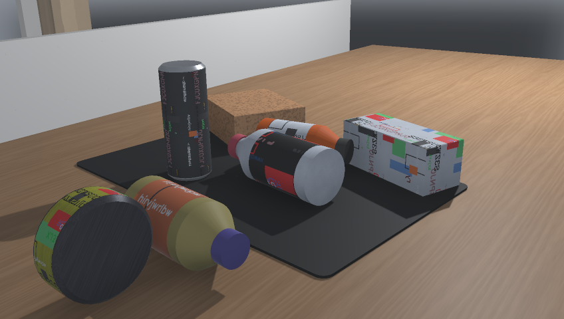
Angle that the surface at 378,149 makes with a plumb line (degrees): 0°
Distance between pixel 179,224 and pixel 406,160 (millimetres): 280 mm
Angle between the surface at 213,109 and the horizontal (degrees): 90°
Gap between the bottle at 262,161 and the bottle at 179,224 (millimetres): 101 mm
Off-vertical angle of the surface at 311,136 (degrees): 45°
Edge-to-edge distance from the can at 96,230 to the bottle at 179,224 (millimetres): 7 mm
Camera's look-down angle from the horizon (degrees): 20°
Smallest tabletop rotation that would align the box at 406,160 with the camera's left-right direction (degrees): 57°
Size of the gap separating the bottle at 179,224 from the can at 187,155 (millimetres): 107 mm
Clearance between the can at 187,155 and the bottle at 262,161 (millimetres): 20 mm
